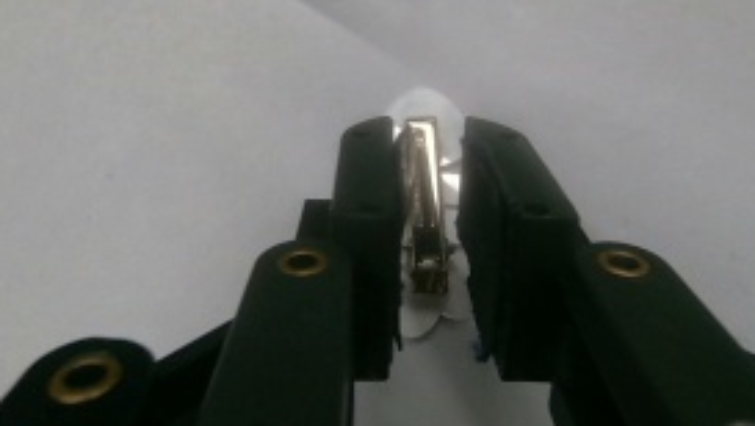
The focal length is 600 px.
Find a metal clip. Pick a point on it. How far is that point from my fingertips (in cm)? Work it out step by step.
Where the fingertips would meet: at (427, 198), depth ≈ 11.2 cm
Metal clip: at (424, 242), depth ≈ 9.7 cm
Forward = object depth - fingertip depth = 9.7 - 11.2 = -1.5 cm
Right of the fingertips ≈ -0.2 cm
Down from the fingertips ≈ 0.6 cm
Distance = √(forward² + right² + down²) = √((-1.5)² + (-0.2)² + 0.6²) = 1.6 cm
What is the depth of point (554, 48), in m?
0.146
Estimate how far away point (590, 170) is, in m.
0.126
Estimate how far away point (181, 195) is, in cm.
13.1
